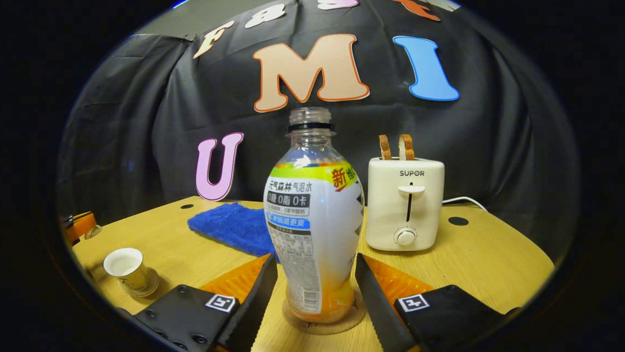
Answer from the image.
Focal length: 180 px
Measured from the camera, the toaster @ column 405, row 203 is 250 millimetres away.
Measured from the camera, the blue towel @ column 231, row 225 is 336 millimetres away.
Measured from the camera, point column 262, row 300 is 85 millimetres away.
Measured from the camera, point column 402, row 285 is 82 millimetres away.
